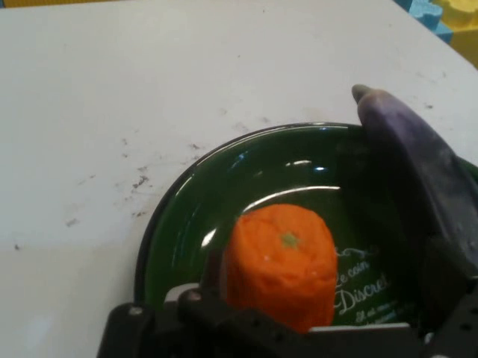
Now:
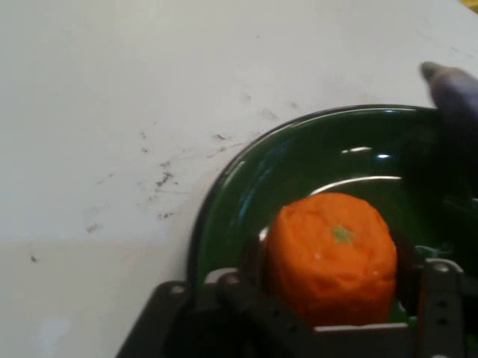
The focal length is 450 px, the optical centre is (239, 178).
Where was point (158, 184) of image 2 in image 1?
[134, 186]
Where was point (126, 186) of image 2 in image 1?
[105, 187]
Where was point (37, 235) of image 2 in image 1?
[21, 227]
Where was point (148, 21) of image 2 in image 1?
[138, 37]
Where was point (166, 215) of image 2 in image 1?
[139, 214]
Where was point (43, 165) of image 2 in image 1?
[31, 165]
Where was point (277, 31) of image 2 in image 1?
[257, 52]
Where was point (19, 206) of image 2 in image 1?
[6, 200]
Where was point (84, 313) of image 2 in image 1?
[59, 296]
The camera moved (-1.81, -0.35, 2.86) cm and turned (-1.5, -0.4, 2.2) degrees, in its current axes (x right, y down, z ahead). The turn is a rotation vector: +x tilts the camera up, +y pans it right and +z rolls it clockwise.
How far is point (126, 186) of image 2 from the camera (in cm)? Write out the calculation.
In image 1: (105, 187)
Lens distortion: small
Without the rotation = (105, 187) rotated by (1.5, 0.4, -2.2) degrees = (109, 180)
Parallax in x = 109 - 126 = -17 px
Pixels from centre = 109 - 239 = -130 px
Depth = (focal length * move right - pixels from centre * move ahead) / parallax = (450 * (-1.81) - (-130) * 2.86) / (-17) = (-814.5 - (-371.8)) / (-17) = -442.7 / (-17) = 26.0 cm
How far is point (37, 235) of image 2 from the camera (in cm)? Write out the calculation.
In image 1: (21, 227)
Lens distortion: small
Without the rotation = (21, 227) rotated by (1.5, 0.4, -2.2) degrees = (27, 223)
Parallax in y = 223 - 235 = -12 px
Pixels from centre = 223 - 178 = 45 px
Depth = (focal length * move down - pixels from centre * move ahead) / parallax = (450 * (-0.35) - 45 * 2.86) / (-12) = (-157.5 - 128.7) / (-12) = -286.2 / (-12) = 23.8 cm
